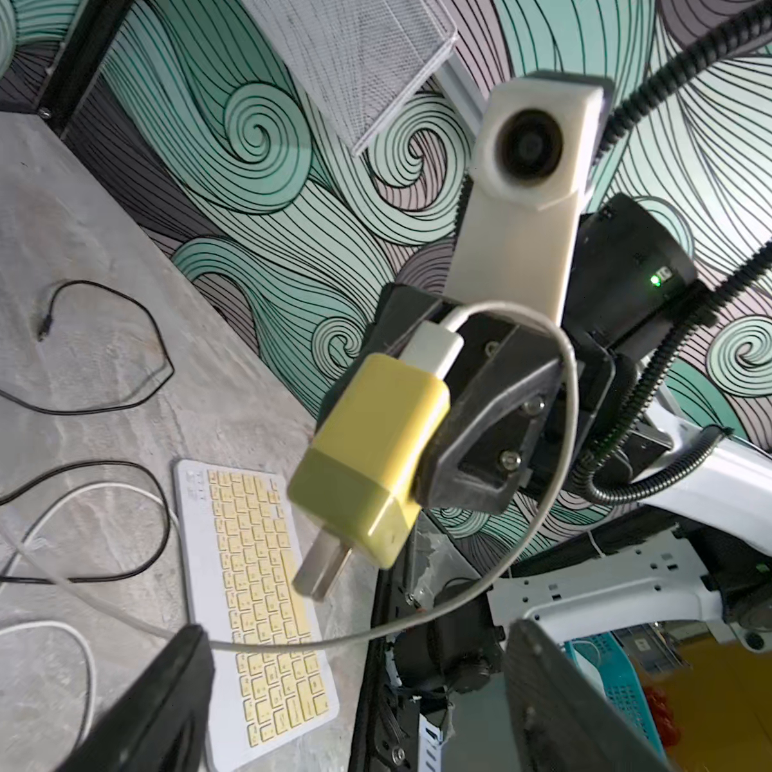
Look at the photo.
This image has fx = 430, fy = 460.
Q: In a straight line, how far is the yellow charger at (x=376, y=455) from the fingertips? Report lengths in cm.
A: roughly 3.8 cm
